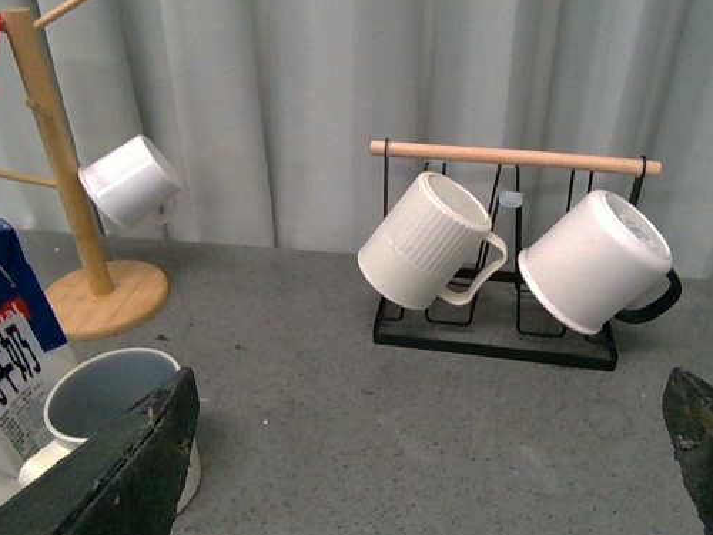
Operator: In this picture, how far from the camera is point x=123, y=238? Answer in mm.
Robot: roughly 727 mm
Operator: In this picture, how far from the camera is point x=14, y=480? Answer in mm.
Robot: roughly 370 mm
Operator: In this picture, how far from the camera is point x=181, y=130? Answer in mm.
Robot: roughly 627 mm
Operator: In this picture, how far from the camera is point x=36, y=103? Answer in mm.
Robot: roughly 475 mm
